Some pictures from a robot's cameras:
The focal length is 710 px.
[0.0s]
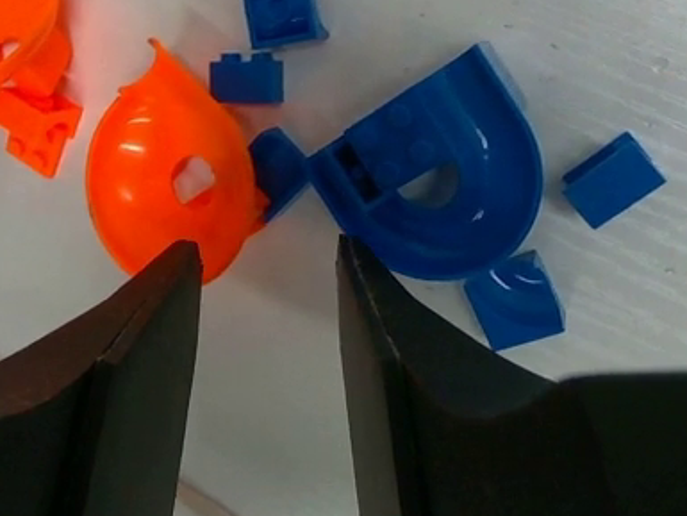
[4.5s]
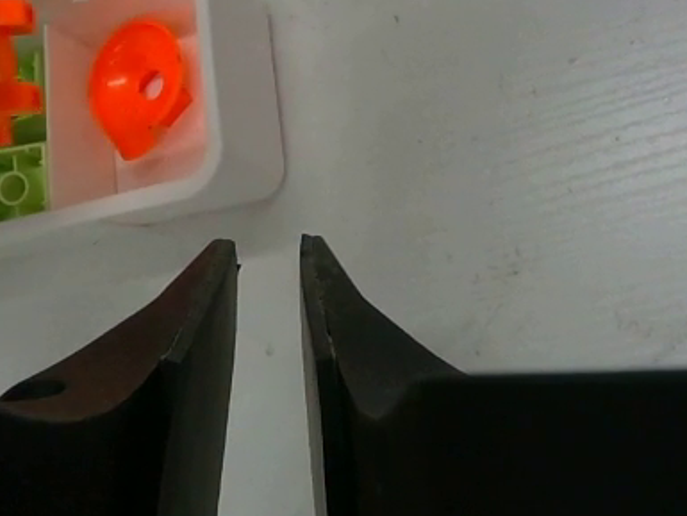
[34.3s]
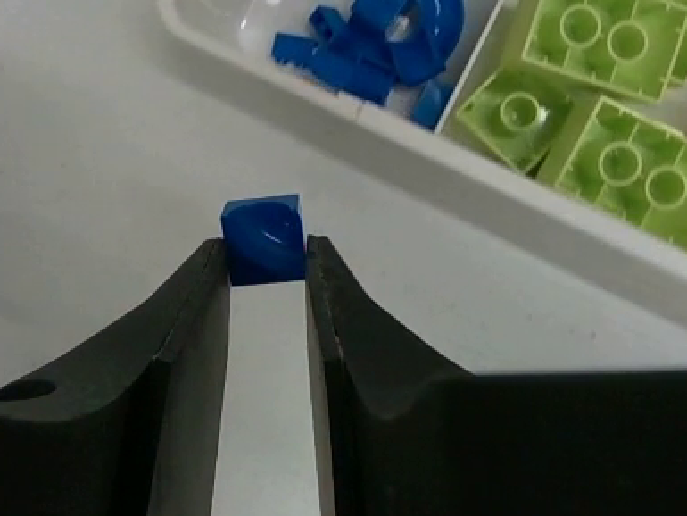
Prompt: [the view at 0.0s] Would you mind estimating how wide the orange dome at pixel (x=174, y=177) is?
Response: 43 millimeters.

